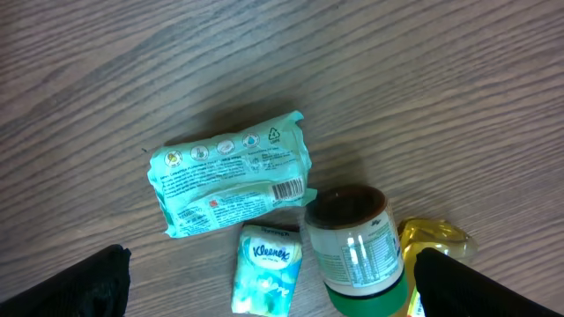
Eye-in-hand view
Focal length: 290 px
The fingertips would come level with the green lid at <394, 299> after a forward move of 7.6 centimetres.
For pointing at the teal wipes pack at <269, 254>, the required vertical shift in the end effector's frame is down.
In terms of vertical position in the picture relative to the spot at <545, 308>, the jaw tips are further up.
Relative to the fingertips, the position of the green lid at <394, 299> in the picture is lower.
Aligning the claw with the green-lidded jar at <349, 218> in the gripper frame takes 4.9 centimetres right and 5.2 centimetres down.
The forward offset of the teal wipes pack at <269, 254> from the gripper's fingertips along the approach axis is 10.6 centimetres.
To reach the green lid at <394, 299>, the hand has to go right.
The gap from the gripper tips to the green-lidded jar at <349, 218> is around 11.7 centimetres.
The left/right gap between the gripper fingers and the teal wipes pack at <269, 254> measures 0.9 centimetres left.
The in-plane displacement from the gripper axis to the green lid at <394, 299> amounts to 8.5 centimetres right and 11.3 centimetres down.
